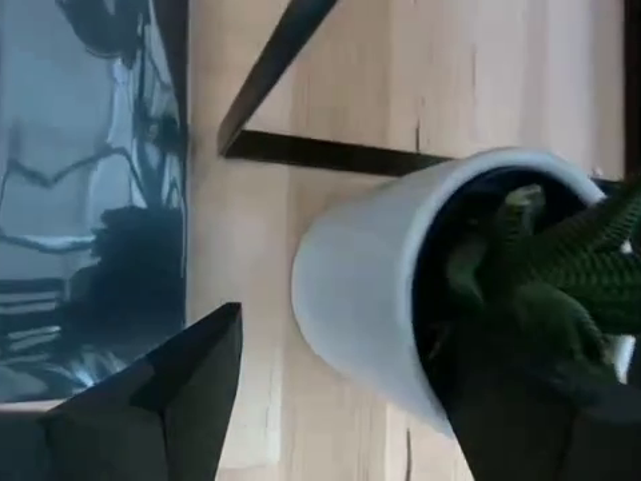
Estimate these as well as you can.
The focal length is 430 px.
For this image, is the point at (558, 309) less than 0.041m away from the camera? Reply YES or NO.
NO
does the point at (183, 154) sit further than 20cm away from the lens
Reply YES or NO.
NO
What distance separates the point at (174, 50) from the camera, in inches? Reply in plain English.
Relative to the camera, the point at (174, 50) sits at a depth of 5.4in.
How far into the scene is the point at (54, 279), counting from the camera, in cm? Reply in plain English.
From the viewpoint of this photo, the point at (54, 279) is 12.3cm away.
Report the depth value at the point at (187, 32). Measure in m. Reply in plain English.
Measured from the camera, the point at (187, 32) is 0.141m away.
